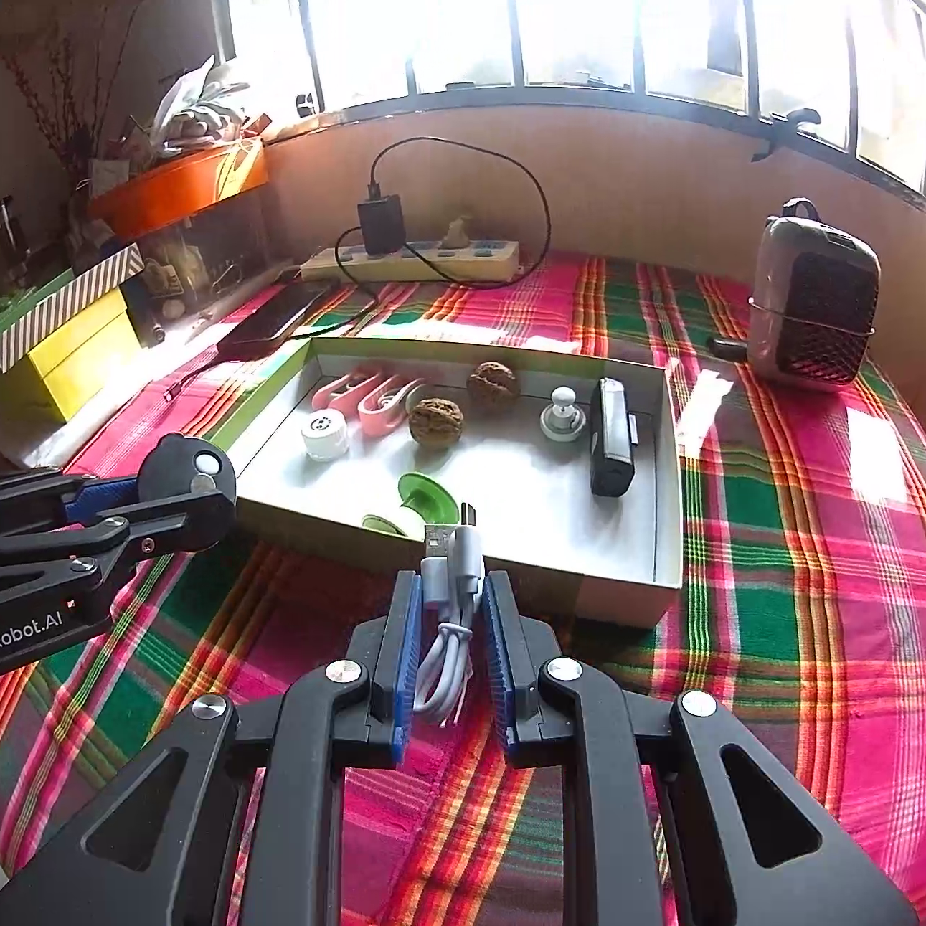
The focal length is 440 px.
I need the width of the white cap near (324, 432).
My estimate is 2.6 centimetres.
Find the distance between the phone and the camera.
Looks like 37.1 centimetres.
Work out which of the white cap near (324, 432) and the tray near (587, 555) is closer to the camera.
The tray is closest.
